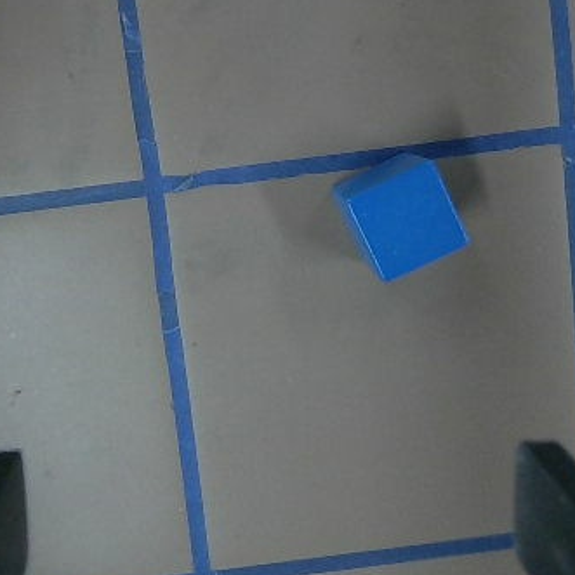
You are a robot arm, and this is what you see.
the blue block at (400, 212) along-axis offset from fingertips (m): 0.251
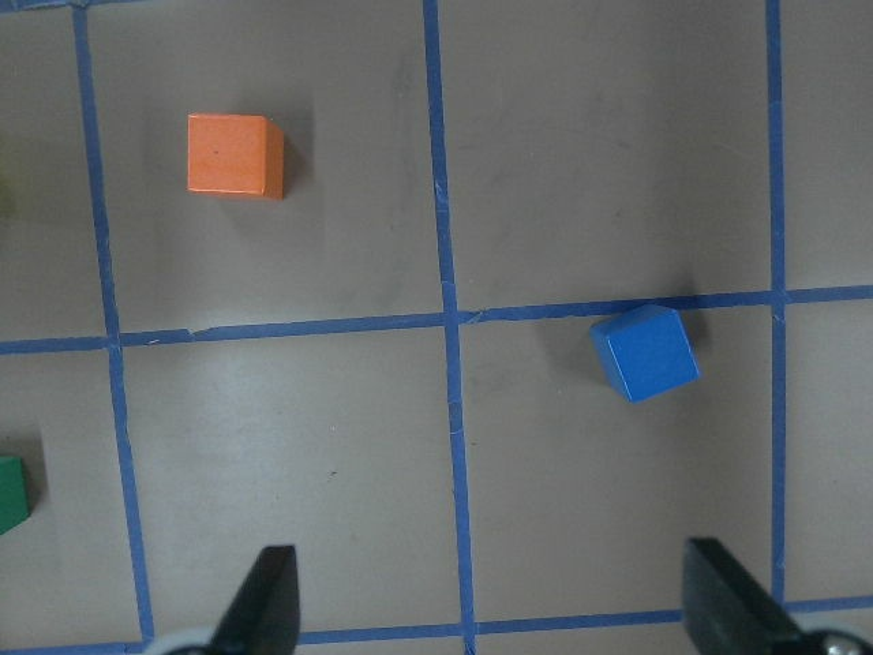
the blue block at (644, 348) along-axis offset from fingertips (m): 0.253
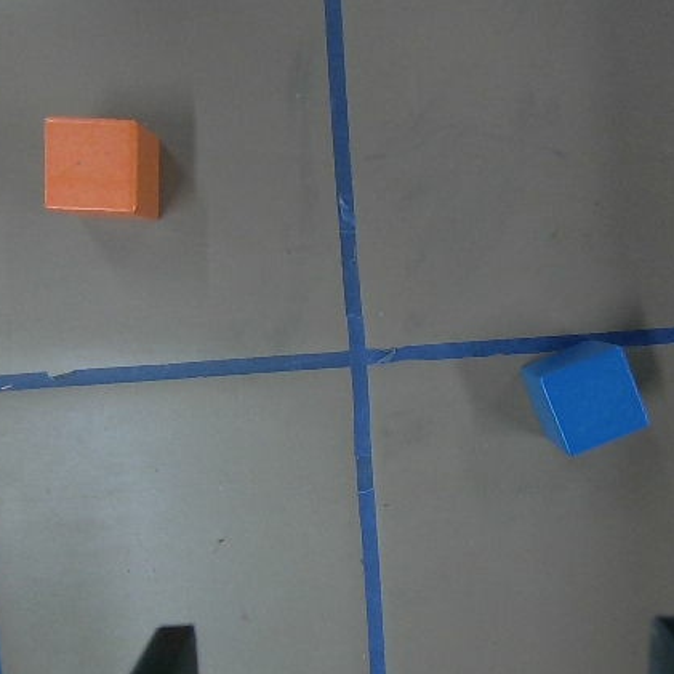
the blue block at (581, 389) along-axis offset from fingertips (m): 0.254
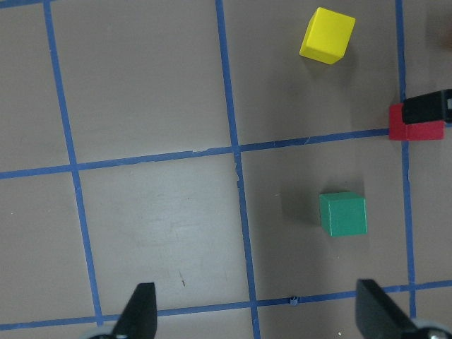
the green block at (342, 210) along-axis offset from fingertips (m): 0.265
